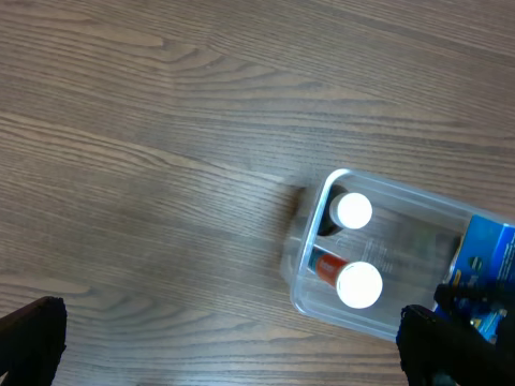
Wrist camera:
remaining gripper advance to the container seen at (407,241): 27.1 cm
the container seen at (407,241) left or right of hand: Right
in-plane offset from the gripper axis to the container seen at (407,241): Right: 20.7 cm, down: 15.7 cm
